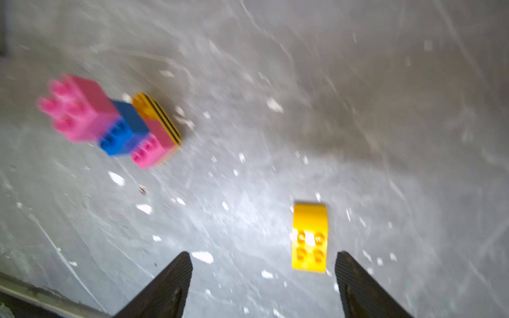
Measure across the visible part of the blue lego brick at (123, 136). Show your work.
Physical size ≈ 4.0 cm
Opposite edges: (118, 155), (133, 107)
Size in the image = sqrt((133 - 118)^2 + (155 - 107)^2) = 50 px
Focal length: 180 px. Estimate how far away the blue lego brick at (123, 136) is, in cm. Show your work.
Distance from the camera = focal length * physical size / size in the image = 180 * 4.0 / 50 = 14.4 cm
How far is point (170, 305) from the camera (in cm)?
8.1
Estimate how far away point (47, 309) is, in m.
0.27
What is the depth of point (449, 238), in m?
0.17
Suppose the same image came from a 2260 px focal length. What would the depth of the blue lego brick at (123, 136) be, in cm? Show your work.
Distance from the camera = focal length * physical size / size in the image = 2260 * 4.0 / 50 = 180.8 cm
